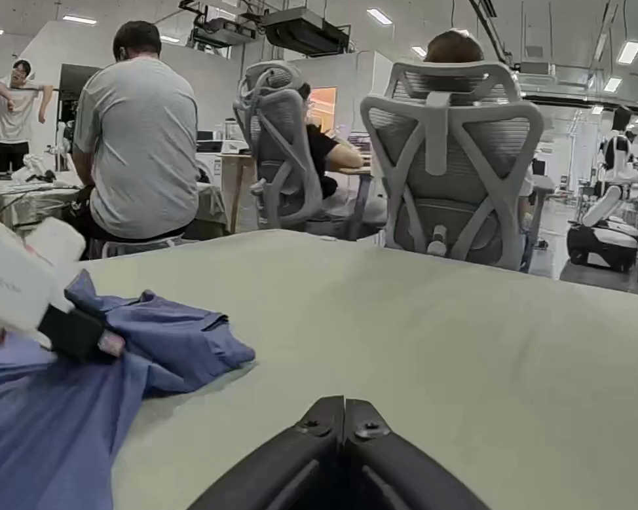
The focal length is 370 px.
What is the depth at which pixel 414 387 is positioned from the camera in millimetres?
388

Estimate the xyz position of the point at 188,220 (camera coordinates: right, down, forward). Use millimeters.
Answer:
(-459, -118, 1263)

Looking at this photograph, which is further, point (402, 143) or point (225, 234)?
point (225, 234)

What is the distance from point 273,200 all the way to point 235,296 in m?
1.003

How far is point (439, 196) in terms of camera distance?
105.1cm

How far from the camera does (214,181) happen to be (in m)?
2.521

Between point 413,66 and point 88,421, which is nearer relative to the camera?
point 88,421

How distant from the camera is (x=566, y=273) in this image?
8.434 ft

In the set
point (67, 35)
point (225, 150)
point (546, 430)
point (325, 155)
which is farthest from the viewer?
point (67, 35)

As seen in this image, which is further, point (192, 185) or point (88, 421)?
point (192, 185)

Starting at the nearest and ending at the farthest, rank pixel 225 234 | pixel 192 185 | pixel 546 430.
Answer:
1. pixel 546 430
2. pixel 192 185
3. pixel 225 234

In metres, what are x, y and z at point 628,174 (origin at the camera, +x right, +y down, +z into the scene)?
(2.681, -0.680, 2.438)

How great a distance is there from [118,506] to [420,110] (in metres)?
0.932

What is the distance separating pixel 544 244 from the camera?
3.550 meters

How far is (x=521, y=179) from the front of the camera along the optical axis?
2.950ft

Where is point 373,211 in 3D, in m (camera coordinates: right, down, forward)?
(0.250, -0.200, 1.708)

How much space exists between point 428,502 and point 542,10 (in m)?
8.176

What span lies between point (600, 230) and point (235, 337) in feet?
11.582

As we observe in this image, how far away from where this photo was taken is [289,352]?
46.0 centimetres

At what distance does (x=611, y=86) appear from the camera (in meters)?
5.279

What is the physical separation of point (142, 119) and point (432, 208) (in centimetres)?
94.2

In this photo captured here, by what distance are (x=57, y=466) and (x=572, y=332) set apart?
68.9 cm

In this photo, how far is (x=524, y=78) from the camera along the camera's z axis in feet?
21.136
